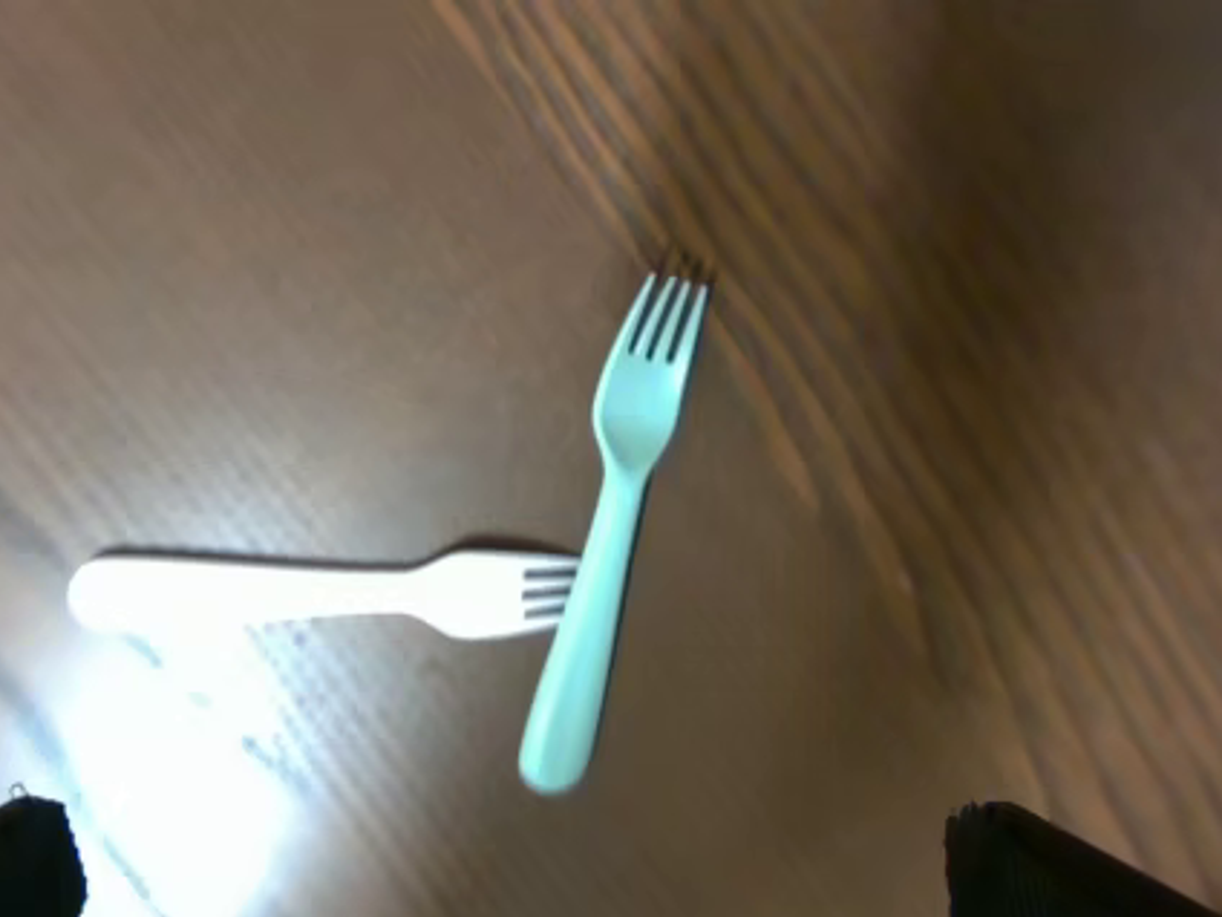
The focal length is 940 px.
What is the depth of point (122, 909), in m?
0.31
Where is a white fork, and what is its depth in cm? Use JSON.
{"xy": [479, 592], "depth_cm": 28.9}
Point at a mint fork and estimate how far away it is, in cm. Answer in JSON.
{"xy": [658, 335], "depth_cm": 27.3}
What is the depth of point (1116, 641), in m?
0.29
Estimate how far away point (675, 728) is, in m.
0.30
